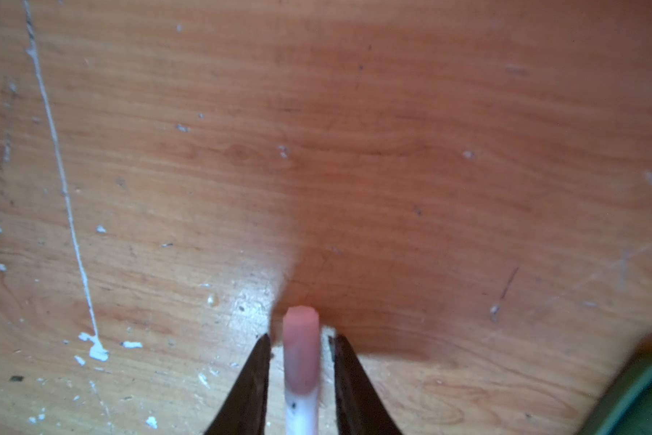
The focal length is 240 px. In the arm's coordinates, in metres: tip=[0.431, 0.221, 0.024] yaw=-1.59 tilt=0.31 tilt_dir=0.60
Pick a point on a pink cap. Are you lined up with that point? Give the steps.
Pink cap: pixel (301, 361)
Where the gripper would land: (299, 349)
Offset right in the image: about 0.003 m
Offset up in the image: about 0.002 m
Image right, in the arm's axes = (cos(yaw), sin(yaw)) = (cos(-1.59), sin(-1.59)) = (-0.019, -1.000)
Image up, in the arm's axes = (-sin(yaw), cos(yaw)) = (1.000, -0.019)
Move = offset right * image right + offset up * image up = 0.003 * (-0.019, -1.000) + 0.002 * (1.000, -0.019) = (0.002, -0.003) m
Goal = tip + move = (0.431, 0.221) + (0.002, -0.003) = (0.433, 0.218) m
Distance to move = sqrt(0.002^2 + (-0.003)^2) = 0.004 m
Lined up (within 0.02 m)? 0.004 < 0.02, so yes
